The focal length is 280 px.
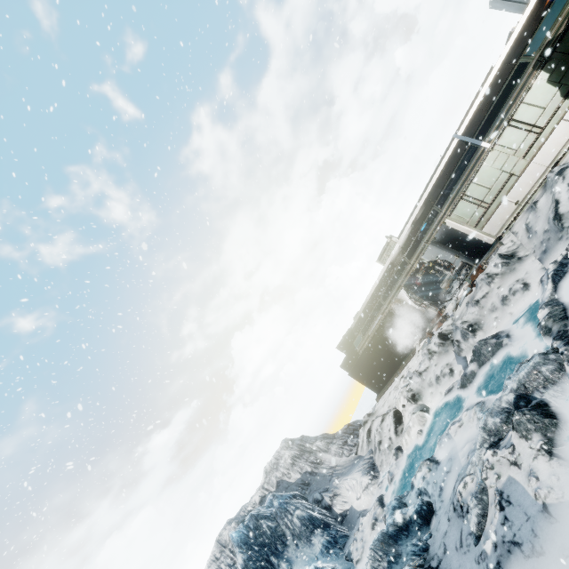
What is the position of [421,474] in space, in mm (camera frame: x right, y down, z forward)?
(5092, 7037, 10547)

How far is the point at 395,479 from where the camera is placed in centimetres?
1344

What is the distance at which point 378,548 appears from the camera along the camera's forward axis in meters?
8.77

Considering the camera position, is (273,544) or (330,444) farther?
(330,444)

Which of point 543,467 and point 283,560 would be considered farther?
point 283,560

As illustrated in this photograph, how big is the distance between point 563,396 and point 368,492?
1204 cm

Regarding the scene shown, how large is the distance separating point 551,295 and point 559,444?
5316 mm

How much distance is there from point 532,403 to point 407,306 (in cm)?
1157

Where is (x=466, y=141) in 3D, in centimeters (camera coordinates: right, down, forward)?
(1027, -806, 1608)

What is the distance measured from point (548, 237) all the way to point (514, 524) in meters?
10.1

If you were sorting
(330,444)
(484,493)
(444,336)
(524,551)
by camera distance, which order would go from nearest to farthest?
1. (524,551)
2. (484,493)
3. (444,336)
4. (330,444)

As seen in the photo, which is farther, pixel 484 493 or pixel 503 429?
pixel 503 429

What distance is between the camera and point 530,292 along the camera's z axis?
10.9 meters

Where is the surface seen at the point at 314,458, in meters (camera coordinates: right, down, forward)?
(2.23, 13.00, 21.28)

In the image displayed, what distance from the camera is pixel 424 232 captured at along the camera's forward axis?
2516 centimetres

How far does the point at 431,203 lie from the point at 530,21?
29.2ft

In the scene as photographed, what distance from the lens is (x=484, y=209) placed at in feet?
49.0

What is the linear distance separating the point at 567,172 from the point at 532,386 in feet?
29.1

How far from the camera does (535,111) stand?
1267cm

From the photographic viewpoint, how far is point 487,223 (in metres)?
15.1

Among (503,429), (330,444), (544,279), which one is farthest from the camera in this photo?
(330,444)

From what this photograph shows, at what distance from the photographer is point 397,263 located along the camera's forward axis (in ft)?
67.0

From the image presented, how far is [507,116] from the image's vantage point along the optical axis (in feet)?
44.1
